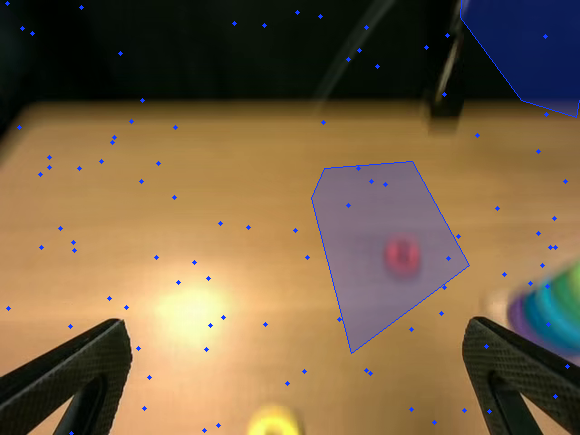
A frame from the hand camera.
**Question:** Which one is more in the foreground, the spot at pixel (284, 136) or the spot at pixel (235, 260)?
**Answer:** The spot at pixel (235, 260)

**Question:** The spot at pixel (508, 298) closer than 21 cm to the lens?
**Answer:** No

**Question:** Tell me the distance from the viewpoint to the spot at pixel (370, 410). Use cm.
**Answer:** 32.4 cm

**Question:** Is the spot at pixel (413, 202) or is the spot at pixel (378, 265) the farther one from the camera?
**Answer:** The spot at pixel (413, 202)

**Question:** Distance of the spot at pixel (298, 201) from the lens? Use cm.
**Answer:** 48.9 cm

